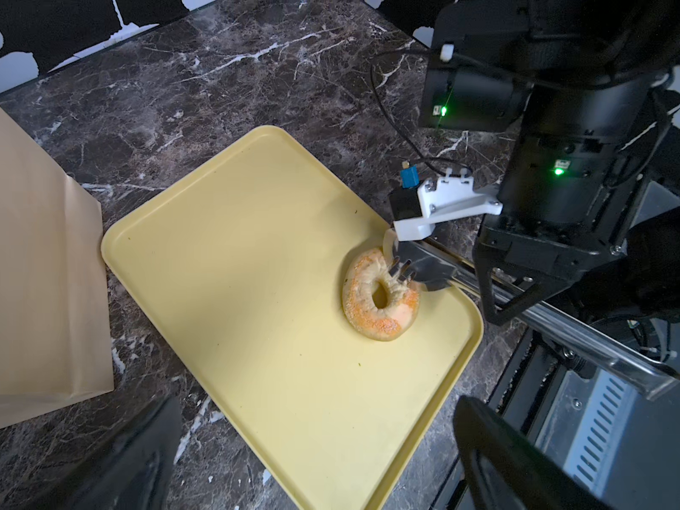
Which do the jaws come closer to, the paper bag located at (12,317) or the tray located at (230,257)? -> The paper bag.
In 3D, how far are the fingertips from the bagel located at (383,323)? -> Roughly 22.9 cm.
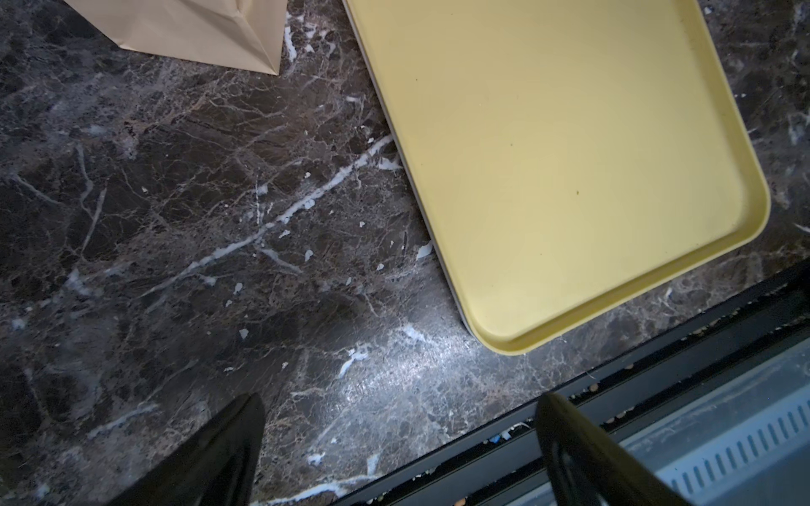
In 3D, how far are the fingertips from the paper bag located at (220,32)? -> Roughly 22.7 cm.
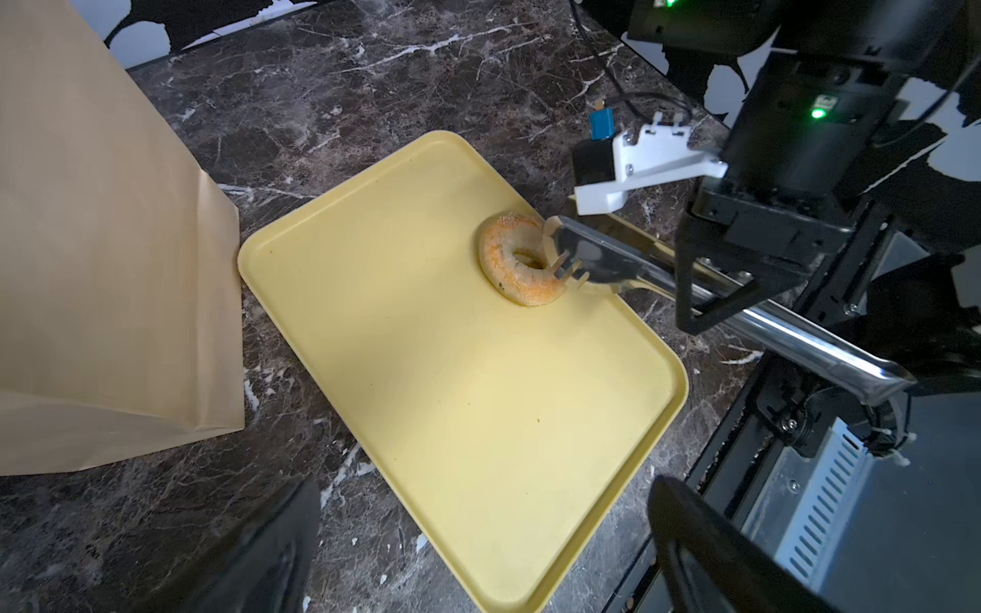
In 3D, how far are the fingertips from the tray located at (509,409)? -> Roughly 22.4 cm.
